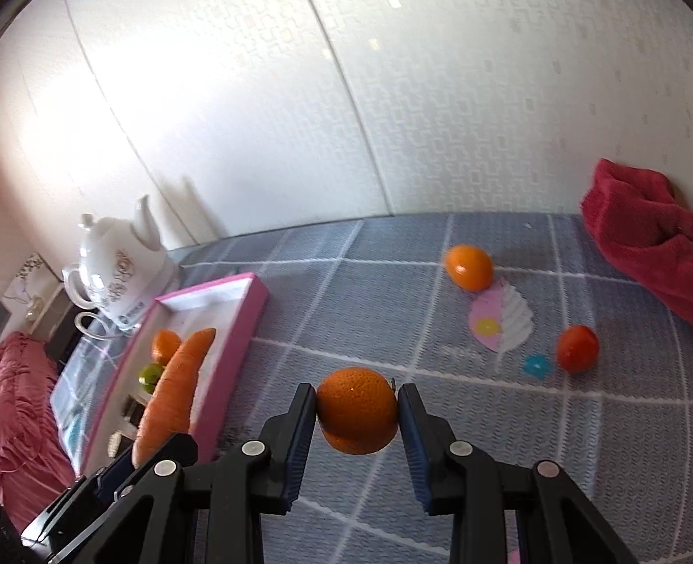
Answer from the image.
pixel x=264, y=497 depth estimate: 60 mm
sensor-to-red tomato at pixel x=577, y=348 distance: 133 mm
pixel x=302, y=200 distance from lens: 375 mm
